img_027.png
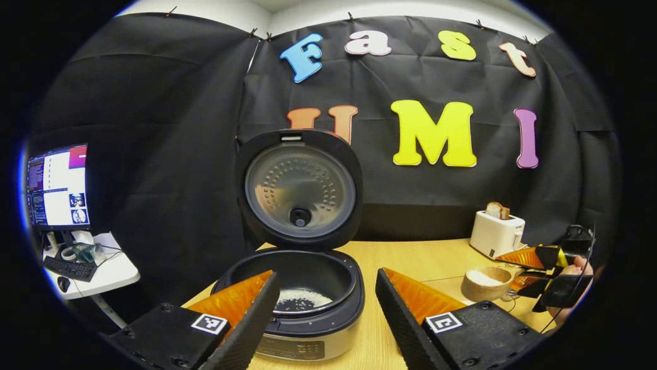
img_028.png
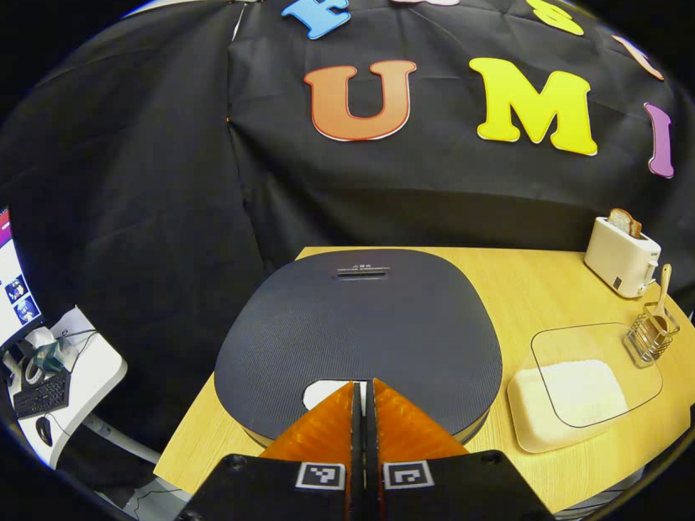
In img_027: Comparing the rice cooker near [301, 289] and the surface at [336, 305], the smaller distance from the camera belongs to the surface at [336, 305].
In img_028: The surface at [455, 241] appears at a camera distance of 68.4 centimeters.
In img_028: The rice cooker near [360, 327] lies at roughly 17.6 centimeters from the camera.
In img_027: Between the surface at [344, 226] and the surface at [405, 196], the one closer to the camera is the surface at [344, 226].
